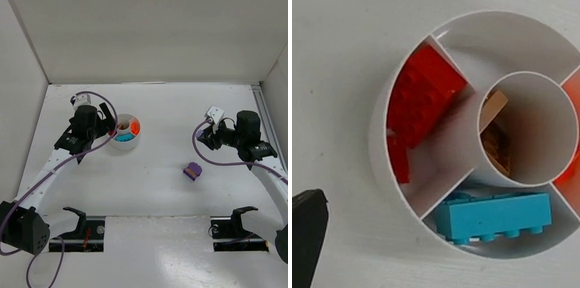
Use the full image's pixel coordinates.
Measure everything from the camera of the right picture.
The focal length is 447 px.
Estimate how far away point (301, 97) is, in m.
0.308
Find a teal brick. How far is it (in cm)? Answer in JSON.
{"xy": [498, 214], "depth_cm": 25.8}
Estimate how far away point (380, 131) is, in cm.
24.0
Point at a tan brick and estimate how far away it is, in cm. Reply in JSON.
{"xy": [495, 144], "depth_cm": 29.7}
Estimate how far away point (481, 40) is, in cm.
30.6
